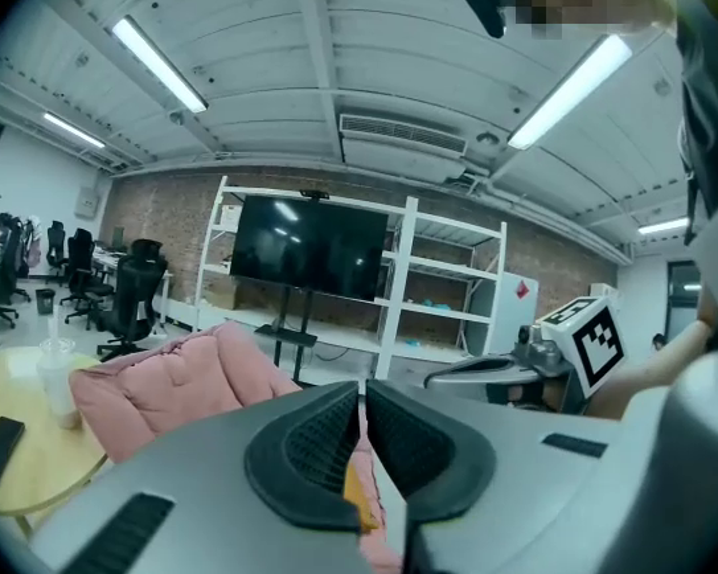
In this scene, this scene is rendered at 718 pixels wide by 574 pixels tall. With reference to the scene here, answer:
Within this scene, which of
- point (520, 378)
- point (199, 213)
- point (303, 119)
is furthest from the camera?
point (199, 213)

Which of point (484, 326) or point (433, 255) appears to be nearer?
point (484, 326)

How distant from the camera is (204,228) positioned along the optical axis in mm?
2343

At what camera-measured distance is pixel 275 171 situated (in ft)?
7.719

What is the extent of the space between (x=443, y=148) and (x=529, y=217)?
1.687 meters

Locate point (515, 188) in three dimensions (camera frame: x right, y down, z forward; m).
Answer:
(2.231, -1.422, 2.239)

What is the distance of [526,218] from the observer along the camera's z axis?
7.211 feet

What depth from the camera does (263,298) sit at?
234.2 centimetres

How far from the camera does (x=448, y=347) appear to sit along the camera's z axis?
206.9cm

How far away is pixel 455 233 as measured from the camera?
192.0 centimetres

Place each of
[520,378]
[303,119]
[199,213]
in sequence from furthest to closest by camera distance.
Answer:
[199,213] → [303,119] → [520,378]

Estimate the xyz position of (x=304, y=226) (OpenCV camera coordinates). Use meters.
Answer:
(-0.426, -0.473, 1.499)

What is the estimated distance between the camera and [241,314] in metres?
1.849

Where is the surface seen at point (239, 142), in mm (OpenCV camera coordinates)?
(-1715, -2084, 2242)

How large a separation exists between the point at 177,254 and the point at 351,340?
9.289 feet

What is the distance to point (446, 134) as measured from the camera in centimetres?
149.5

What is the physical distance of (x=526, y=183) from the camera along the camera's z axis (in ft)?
6.669

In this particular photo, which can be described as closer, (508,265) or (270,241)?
(270,241)

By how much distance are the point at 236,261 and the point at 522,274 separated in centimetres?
346.1

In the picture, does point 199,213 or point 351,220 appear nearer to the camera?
point 351,220

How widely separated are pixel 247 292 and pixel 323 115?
225.9 centimetres

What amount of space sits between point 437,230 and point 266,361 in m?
1.958

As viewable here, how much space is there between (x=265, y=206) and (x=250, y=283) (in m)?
1.202
